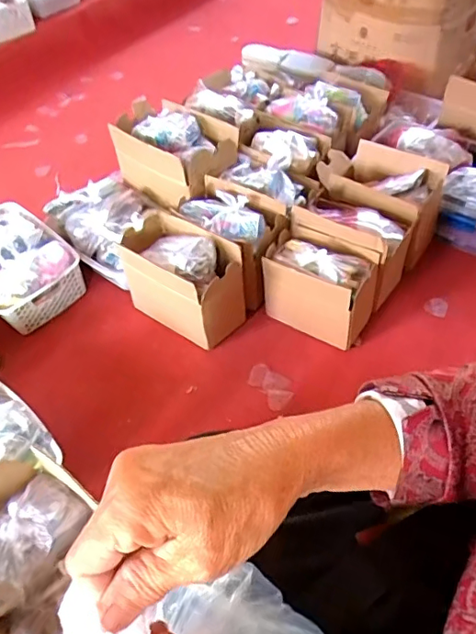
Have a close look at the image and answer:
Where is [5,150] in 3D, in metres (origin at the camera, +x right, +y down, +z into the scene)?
(-0.722, -0.521, 1.610)

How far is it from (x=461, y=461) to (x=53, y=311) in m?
0.93

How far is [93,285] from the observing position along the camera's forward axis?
109.9cm

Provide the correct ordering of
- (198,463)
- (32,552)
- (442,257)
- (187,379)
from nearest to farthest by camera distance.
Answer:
(198,463), (32,552), (187,379), (442,257)

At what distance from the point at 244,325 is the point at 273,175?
11.67 inches

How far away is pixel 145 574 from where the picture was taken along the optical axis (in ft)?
0.74

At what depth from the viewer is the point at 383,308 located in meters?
0.98

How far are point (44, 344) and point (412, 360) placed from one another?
28.79 inches

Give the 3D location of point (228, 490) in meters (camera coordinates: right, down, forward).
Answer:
(-0.004, 0.076, 0.225)

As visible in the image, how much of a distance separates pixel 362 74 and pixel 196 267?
77.2 cm

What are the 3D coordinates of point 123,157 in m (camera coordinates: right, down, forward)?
(-0.254, -0.355, 1.149)

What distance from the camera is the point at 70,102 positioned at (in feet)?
5.58

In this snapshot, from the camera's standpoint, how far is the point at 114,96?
1665 millimetres

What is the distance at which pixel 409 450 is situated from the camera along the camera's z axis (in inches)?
10.65

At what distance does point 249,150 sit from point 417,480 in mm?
913

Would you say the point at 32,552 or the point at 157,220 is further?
the point at 157,220

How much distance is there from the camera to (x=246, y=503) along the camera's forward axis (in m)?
0.23

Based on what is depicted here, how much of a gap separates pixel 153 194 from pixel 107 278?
225 millimetres

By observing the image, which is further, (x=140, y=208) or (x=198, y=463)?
(x=140, y=208)

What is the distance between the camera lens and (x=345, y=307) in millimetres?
863

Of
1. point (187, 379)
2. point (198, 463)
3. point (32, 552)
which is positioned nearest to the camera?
point (198, 463)

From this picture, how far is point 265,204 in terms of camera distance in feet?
3.21

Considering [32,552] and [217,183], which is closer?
[32,552]
